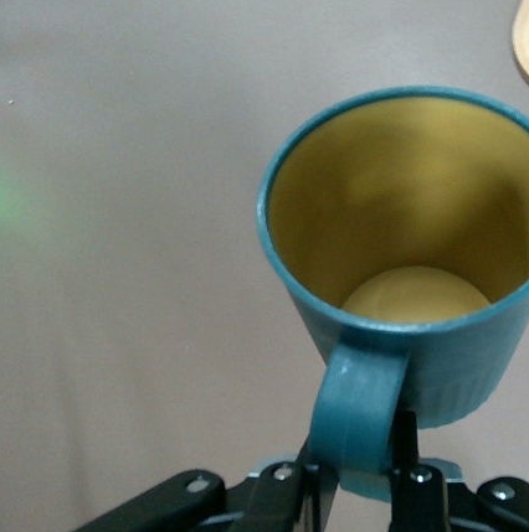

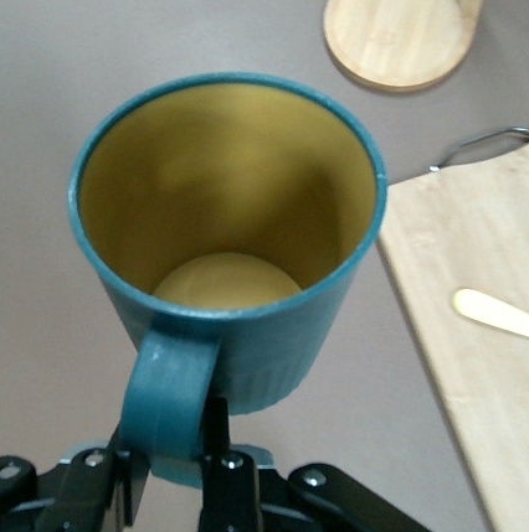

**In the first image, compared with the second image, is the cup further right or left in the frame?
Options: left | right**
right

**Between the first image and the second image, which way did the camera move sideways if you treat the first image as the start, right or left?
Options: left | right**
right

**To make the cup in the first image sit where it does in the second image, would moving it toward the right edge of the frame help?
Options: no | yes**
no

